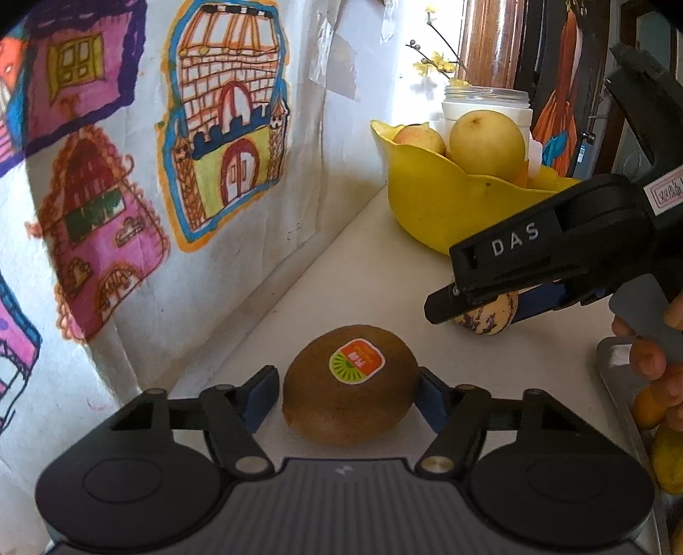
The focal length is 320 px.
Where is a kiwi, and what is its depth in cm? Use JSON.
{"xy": [349, 386], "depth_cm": 11.4}
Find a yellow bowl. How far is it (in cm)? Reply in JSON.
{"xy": [442, 205], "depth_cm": 23.0}
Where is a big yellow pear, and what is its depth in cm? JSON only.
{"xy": [485, 141], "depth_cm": 17.2}
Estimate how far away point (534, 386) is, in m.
0.17
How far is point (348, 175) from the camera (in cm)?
26.9
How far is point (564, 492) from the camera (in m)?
0.04
